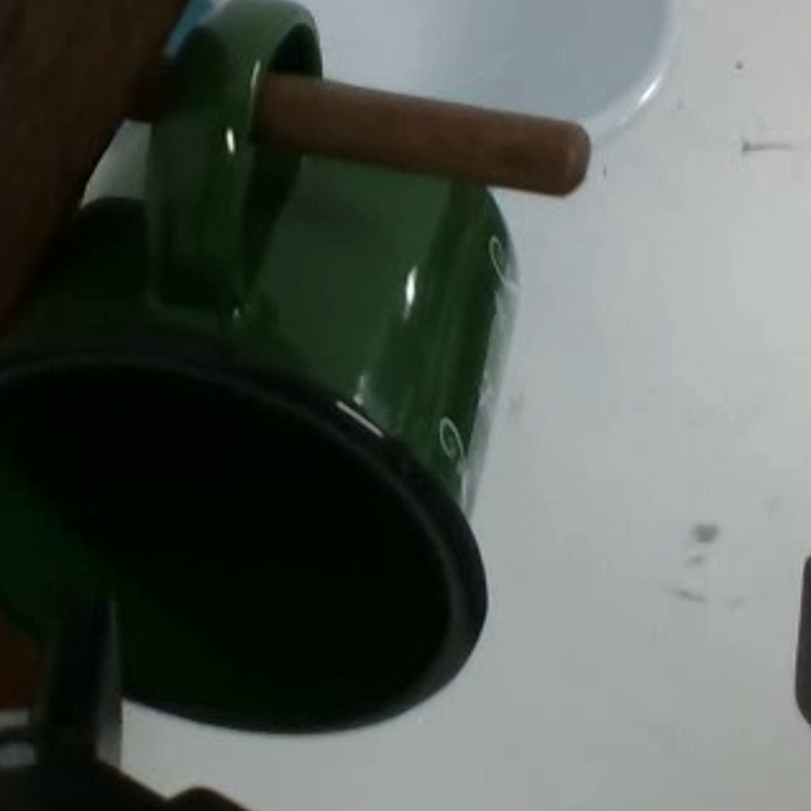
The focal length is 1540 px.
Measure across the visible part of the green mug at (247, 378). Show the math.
Physical size ~ 8.2 cm
Opposite edges: (60, 247), (472, 536)
Apparent size = sqrt((472 - 60)**2 + (536 - 247)**2) = 503 px
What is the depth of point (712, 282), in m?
0.47
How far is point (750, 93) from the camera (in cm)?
51.5
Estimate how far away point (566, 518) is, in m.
0.41
